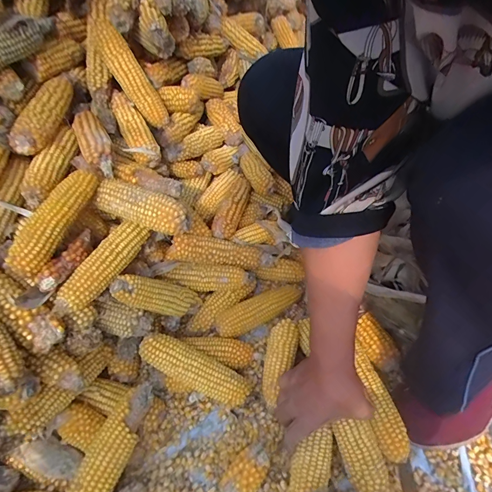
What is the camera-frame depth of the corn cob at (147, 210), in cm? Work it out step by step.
Edge pixels: (96, 191), (188, 222)
Real size across the view ≈ 13.8 cm
Size in pixels = √((188 - 96)² + (222 - 191)²) = 97 px
Focal length ≈ 340 px
Distance from the camera = focal length × real size / size in pixels = 340 × 13.8 / 97 = 48.4 cm
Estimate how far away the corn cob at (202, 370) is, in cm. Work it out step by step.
Edge pixels: (141, 341), (246, 398)
Real size across the view ≈ 17.6 cm
Size in pixels = √((246 - 141)² + (398 - 341)²) = 119 px
Distance from the camera = focal length × real size / size in pixels = 340 × 17.6 / 119 = 50.3 cm
